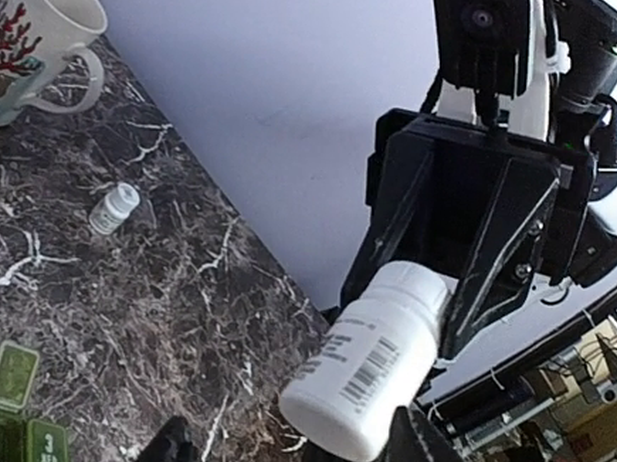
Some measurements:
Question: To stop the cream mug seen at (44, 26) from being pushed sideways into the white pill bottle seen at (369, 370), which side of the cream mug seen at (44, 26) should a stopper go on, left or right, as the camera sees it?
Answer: Right.

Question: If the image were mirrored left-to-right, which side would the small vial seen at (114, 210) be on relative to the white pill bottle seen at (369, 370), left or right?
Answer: Right.

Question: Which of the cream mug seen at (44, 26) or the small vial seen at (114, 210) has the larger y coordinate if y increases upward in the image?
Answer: The cream mug.

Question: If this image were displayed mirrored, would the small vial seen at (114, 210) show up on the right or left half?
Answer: Right.

